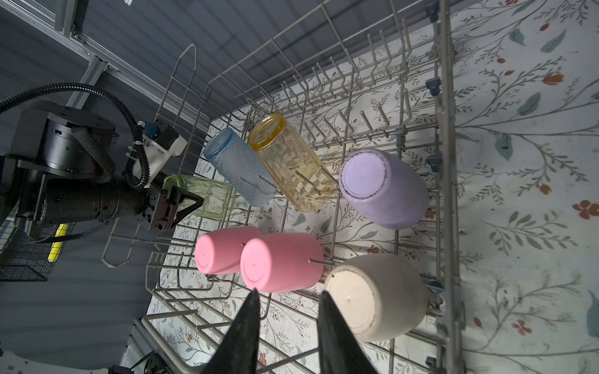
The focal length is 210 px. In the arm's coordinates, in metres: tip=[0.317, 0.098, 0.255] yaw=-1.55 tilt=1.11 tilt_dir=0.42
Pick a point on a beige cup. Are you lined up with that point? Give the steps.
Beige cup: at (375, 286)
Going straight down, the gripper lands at: (291, 302)
Offset right in the image ≈ 0.008 m
Offset up in the image ≈ 0.013 m
Image right, in the arm's axes = (cos(yaw), sin(yaw)) = (cos(-1.55), sin(-1.55)) = (0.021, -1.000)
Image up, in the arm's axes = (-sin(yaw), cos(yaw)) = (1.000, 0.021)
Move = offset right * image right + offset up * image up = 0.008 * (0.021, -1.000) + 0.013 * (1.000, 0.021) = (0.013, -0.008) m
Goal = tip + move = (0.317, 0.098) + (0.013, -0.008) = (0.330, 0.090) m
Distance to move = sqrt(0.013^2 + (-0.008)^2) = 0.015 m
Lined up (within 0.02 m)? 0.015 < 0.02, so yes
